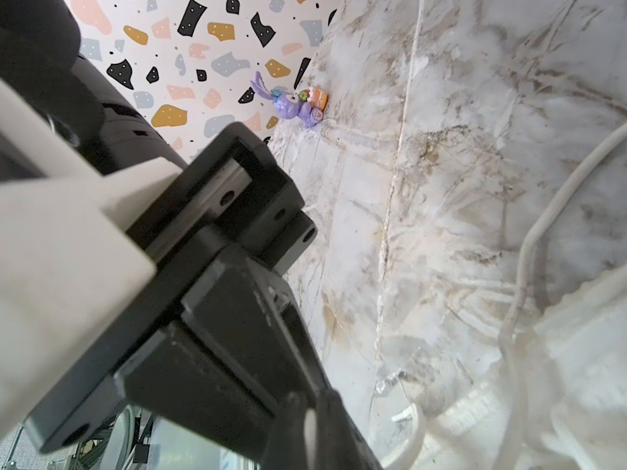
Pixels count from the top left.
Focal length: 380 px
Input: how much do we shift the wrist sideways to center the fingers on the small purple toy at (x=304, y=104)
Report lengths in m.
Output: 0.014m left to line up with the small purple toy at (x=304, y=104).
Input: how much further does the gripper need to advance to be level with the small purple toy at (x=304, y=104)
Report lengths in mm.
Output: Roughly 378mm.
